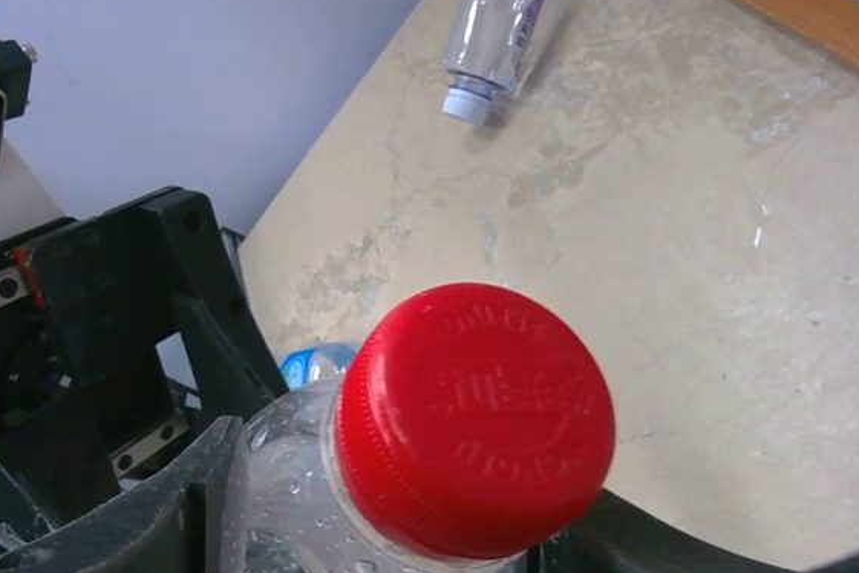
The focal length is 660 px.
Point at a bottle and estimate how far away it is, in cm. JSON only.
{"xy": [495, 20], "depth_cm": 44.9}
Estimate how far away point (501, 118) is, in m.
0.48
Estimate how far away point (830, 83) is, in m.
0.31
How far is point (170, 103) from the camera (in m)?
0.65
